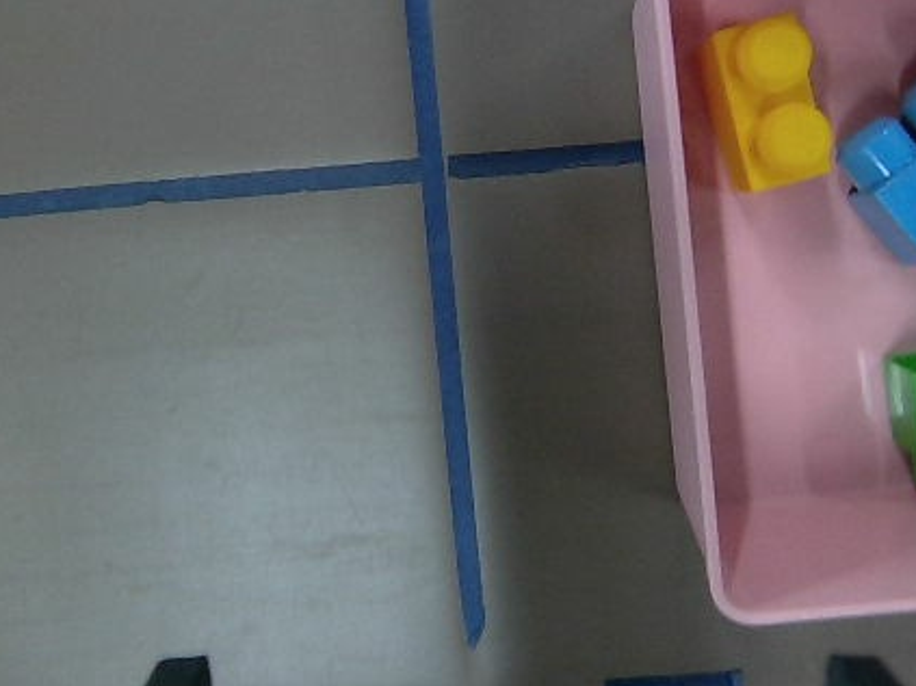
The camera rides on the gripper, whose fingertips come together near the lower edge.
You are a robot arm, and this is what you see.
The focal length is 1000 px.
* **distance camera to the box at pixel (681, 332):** 35.8 cm.
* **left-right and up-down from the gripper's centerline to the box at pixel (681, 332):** 6.9 cm to the right and 2.7 cm up.
